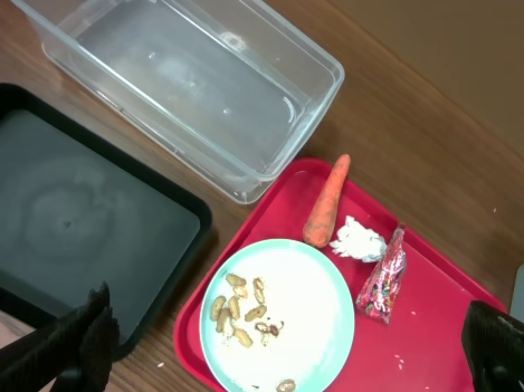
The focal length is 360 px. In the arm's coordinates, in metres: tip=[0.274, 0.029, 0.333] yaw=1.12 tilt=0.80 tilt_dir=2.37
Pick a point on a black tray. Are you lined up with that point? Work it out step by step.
Black tray: pixel (59, 219)
Where the gripper would land, going straight down: (195, 304)
Error right in the image ≈ -0.150 m
Error up in the image ≈ 0.087 m
Image right, in the arm's axes = (cos(yaw), sin(yaw)) = (cos(1.12), sin(1.12)) = (0.436, 0.900)
Image up, in the arm's axes = (-sin(yaw), cos(yaw)) = (-0.900, 0.436)
Move = error right × image right + error up × image up = -0.150 × (0.436, 0.900) + 0.087 × (-0.900, 0.436) = (-0.144, -0.097) m
Goal = tip + move = (0.274, 0.029) + (-0.144, -0.097) = (0.130, -0.068) m
Distance to move = √((-0.144)² + (-0.097)²) = 0.174 m
Lined up (within 0.02 m)? 0.174 ≥ 0.02, so no
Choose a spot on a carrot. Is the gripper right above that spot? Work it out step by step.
Carrot: pixel (317, 231)
Where the gripper would land, going straight down: (195, 304)
Error right in the image ≈ 0.139 m
Error up in the image ≈ 0.086 m
Image right, in the arm's axes = (cos(yaw), sin(yaw)) = (cos(1.12), sin(1.12)) = (0.436, 0.900)
Image up, in the arm's axes = (-sin(yaw), cos(yaw)) = (-0.900, 0.436)
Move = error right × image right + error up × image up = 0.139 × (0.436, 0.900) + 0.086 × (-0.900, 0.436) = (-0.017, 0.163) m
Goal = tip + move = (0.274, 0.029) + (-0.017, 0.163) = (0.257, 0.192) m
Distance to move = √((-0.017)² + 0.163²) = 0.164 m
Lined up (within 0.02 m)? 0.164 ≥ 0.02, so no
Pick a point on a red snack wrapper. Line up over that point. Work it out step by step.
Red snack wrapper: pixel (382, 286)
Where the gripper would land, going straight down: (195, 304)
Error right in the image ≈ 0.241 m
Error up in the image ≈ 0.023 m
Image right, in the arm's axes = (cos(yaw), sin(yaw)) = (cos(1.12), sin(1.12)) = (0.436, 0.900)
Image up, in the arm's axes = (-sin(yaw), cos(yaw)) = (-0.900, 0.436)
Move = error right × image right + error up × image up = 0.241 × (0.436, 0.900) + 0.023 × (-0.900, 0.436) = (0.084, 0.227) m
Goal = tip + move = (0.274, 0.029) + (0.084, 0.227) = (0.358, 0.256) m
Distance to move = √(0.084² + 0.227²) = 0.242 m
Lined up to begin with (within 0.02 m)? 0.242 ≥ 0.02, so no
